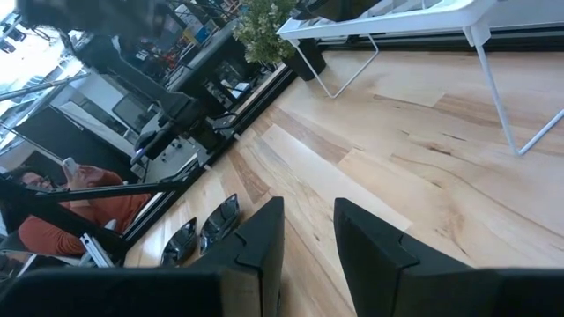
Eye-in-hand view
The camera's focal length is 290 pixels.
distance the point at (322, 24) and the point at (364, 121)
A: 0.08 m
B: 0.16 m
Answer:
B
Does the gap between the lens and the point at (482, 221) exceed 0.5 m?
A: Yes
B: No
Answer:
B
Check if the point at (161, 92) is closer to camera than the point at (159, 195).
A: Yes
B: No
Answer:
A
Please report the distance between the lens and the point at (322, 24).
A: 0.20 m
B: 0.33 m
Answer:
B
